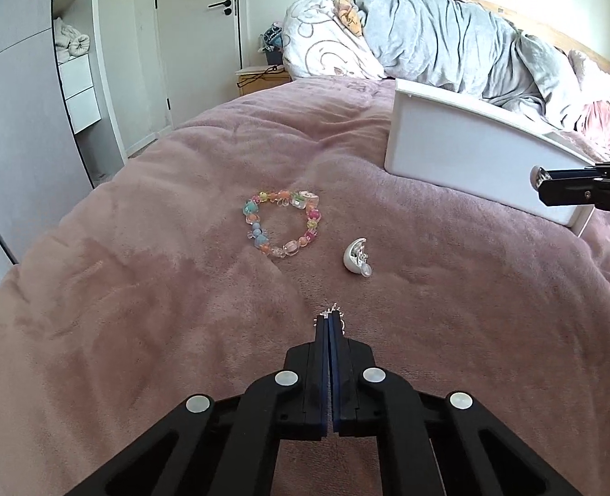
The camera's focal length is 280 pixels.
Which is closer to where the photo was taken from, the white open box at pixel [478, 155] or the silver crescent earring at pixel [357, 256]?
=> The silver crescent earring.
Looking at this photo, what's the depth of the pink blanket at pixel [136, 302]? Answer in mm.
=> 162 mm.
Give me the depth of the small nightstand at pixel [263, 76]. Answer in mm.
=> 1216 mm.
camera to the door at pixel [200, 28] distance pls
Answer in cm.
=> 140.7 cm.
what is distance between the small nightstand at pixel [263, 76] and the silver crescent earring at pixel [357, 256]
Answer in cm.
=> 136.3 cm.
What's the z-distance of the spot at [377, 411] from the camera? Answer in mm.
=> 61 mm.
